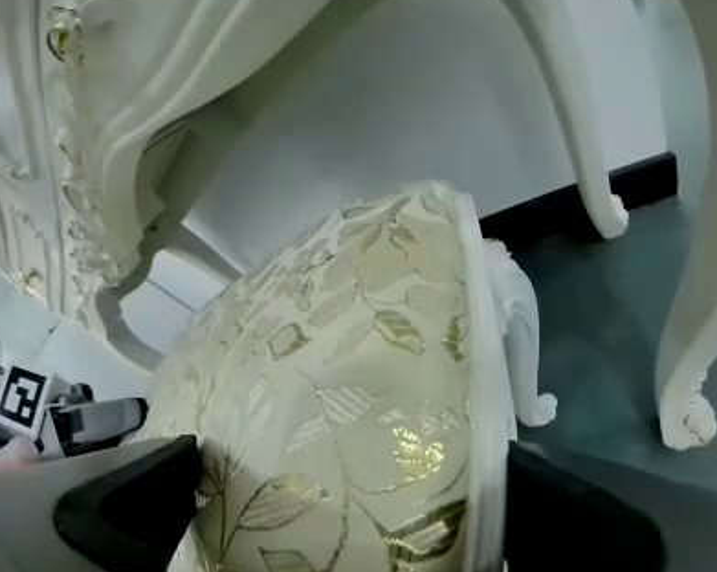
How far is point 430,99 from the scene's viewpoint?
0.429 metres

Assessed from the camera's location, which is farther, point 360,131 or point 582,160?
point 360,131

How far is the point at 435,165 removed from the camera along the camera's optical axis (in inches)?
20.61

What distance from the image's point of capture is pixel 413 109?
447 mm

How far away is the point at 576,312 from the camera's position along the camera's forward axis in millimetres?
432

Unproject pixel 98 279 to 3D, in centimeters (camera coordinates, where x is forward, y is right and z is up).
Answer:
(24.8, -30.5, 1.2)

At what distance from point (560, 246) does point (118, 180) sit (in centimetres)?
69.5

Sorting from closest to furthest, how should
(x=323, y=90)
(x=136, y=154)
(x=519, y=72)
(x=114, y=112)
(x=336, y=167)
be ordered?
(x=114, y=112) < (x=136, y=154) < (x=519, y=72) < (x=323, y=90) < (x=336, y=167)

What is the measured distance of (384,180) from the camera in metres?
0.569

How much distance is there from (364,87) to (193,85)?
0.458m

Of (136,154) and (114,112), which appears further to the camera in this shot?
(136,154)

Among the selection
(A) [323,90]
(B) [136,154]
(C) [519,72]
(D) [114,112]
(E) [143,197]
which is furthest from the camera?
(A) [323,90]

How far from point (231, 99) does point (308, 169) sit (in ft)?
0.692

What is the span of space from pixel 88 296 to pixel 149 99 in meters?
0.388

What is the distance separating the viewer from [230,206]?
2.234 feet

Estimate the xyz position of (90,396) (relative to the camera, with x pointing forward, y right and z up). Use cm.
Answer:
(21.4, -29.6, -12.1)

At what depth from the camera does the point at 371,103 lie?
0.453 meters

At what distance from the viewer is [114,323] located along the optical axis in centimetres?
39.9

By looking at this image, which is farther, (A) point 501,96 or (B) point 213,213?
(B) point 213,213

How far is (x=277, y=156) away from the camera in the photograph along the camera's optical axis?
556 mm

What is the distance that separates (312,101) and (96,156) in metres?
0.446

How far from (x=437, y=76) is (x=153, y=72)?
472 millimetres

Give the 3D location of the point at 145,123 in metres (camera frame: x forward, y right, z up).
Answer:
(0.091, -0.089, 0.071)
